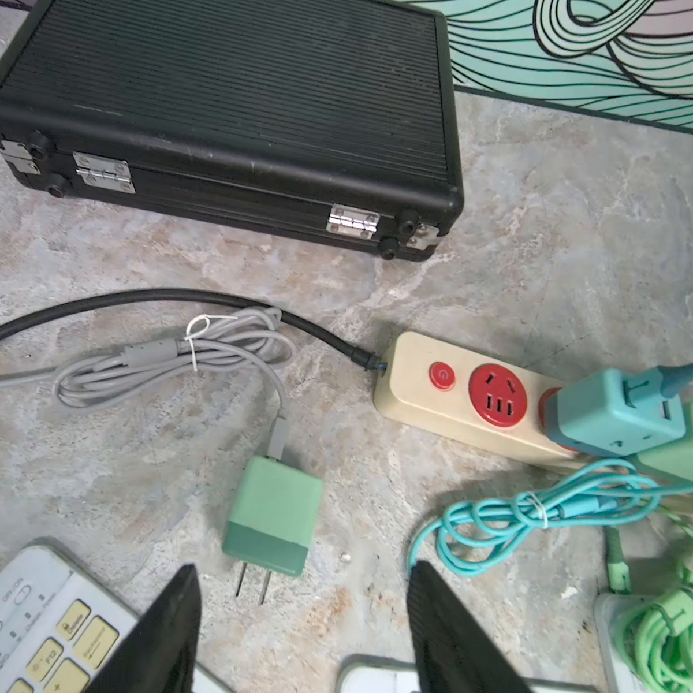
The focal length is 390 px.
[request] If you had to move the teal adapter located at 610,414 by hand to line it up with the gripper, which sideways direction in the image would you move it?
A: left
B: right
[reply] A
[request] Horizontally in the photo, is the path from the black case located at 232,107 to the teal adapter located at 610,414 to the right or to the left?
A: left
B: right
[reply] B
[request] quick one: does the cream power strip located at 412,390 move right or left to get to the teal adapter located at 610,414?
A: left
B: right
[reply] B
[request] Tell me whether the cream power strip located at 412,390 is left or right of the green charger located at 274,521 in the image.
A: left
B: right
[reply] B
